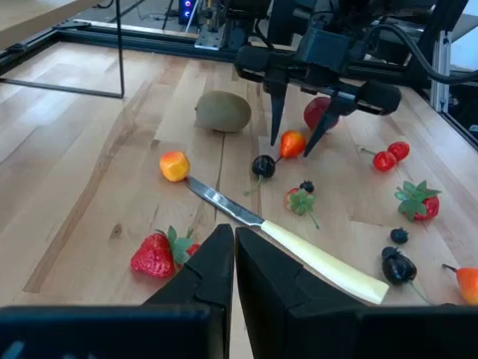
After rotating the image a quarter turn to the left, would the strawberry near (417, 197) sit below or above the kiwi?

above

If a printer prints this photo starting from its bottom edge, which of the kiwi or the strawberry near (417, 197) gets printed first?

the strawberry

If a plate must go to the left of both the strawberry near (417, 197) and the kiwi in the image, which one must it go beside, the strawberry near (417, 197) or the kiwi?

the kiwi

